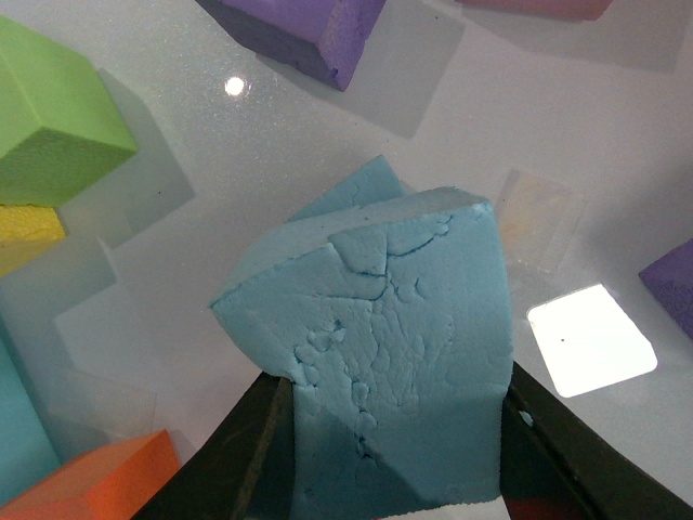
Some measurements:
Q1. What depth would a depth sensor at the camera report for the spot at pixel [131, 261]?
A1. roughly 242 millimetres

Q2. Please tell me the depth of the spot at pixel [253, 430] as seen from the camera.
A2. roughly 70 millimetres

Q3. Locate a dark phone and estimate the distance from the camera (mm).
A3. no dark phone in this image

